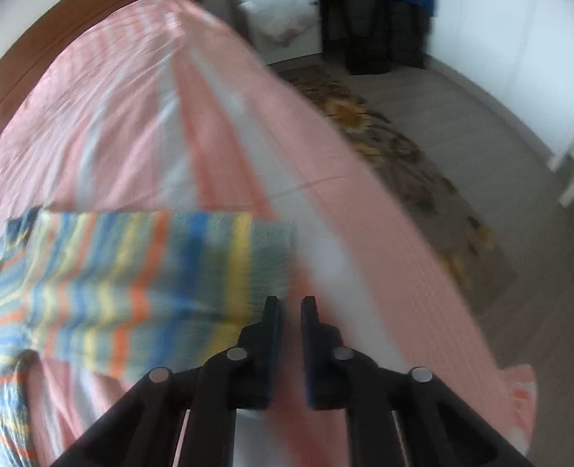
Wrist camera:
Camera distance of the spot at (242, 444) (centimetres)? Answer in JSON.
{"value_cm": 10.2}
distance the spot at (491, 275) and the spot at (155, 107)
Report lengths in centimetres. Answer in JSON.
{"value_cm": 97.3}
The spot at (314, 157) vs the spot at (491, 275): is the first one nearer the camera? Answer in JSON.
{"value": true}
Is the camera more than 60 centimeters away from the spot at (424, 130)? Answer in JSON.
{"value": true}
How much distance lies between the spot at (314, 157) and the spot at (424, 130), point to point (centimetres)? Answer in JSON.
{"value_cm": 105.5}
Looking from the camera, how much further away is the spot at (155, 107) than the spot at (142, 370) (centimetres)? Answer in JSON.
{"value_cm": 14.5}
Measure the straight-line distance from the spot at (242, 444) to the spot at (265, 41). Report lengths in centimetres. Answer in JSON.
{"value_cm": 153.5}
